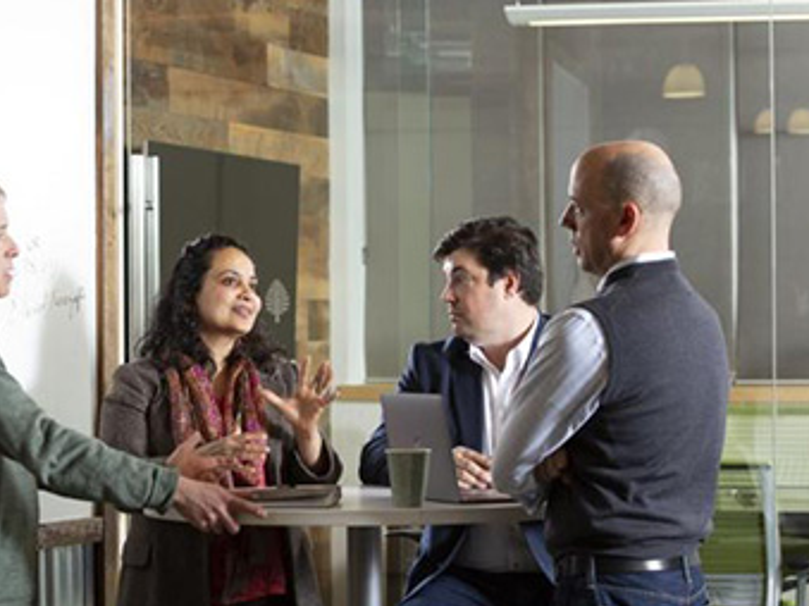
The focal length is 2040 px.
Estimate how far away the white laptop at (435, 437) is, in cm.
398.4
